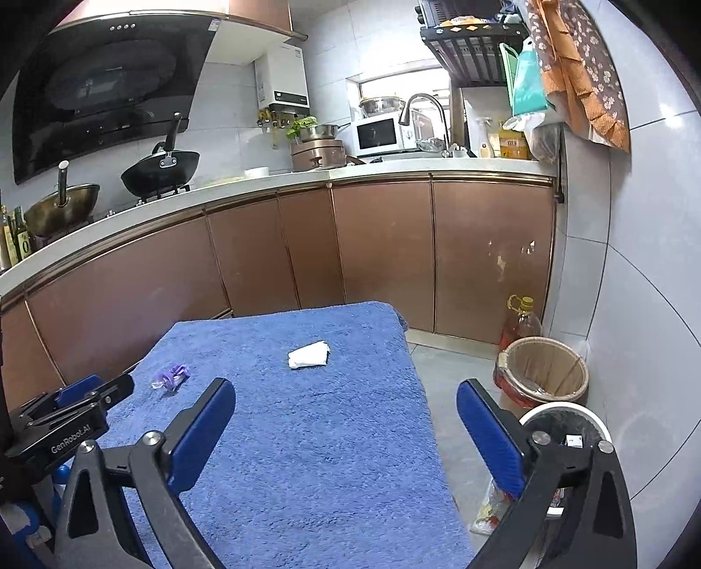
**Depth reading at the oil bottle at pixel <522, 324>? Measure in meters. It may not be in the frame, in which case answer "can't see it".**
Approximately 0.780 m

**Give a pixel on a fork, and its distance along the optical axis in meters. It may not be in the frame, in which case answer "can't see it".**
can't see it

